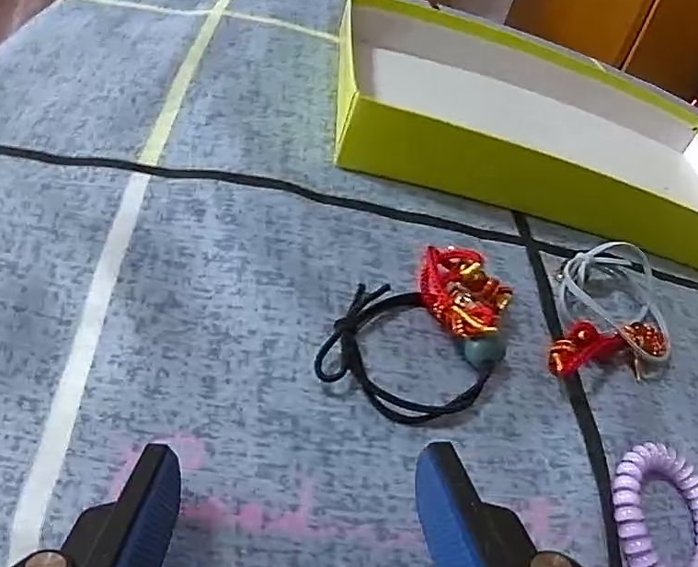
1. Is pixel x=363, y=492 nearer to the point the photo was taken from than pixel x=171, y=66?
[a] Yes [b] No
a
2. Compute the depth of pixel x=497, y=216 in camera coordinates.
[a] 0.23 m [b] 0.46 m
a
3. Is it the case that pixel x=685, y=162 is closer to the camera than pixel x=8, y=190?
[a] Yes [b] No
b
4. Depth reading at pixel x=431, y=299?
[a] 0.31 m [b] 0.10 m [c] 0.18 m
c
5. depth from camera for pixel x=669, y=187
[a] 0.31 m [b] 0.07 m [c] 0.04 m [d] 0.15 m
a
